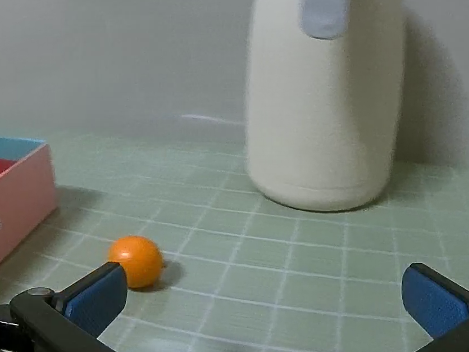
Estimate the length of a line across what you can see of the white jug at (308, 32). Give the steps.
Physical size ≈ 12.1 cm
Endpoints: (249, 30), (404, 37)
Size in pixels = √((404 - 249)² + (37 - 30)²) = 155 px
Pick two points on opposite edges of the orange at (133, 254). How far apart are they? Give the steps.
Physical size ≈ 3.3 cm
Endpoints: (121, 237), (154, 282)
Size in pixels = √((154 - 121)² + (282 - 237)²) = 56 px
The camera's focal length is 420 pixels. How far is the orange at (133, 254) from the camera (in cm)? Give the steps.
Depth = focal length × physical size / size in pixels = 420 × 3.3 / 56 = 24.8 cm
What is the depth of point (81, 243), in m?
0.284
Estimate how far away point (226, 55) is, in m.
0.469
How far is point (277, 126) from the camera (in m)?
0.321
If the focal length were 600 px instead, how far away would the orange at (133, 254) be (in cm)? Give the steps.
Depth = focal length × physical size / size in pixels = 600 × 3.3 / 56 = 35.4 cm
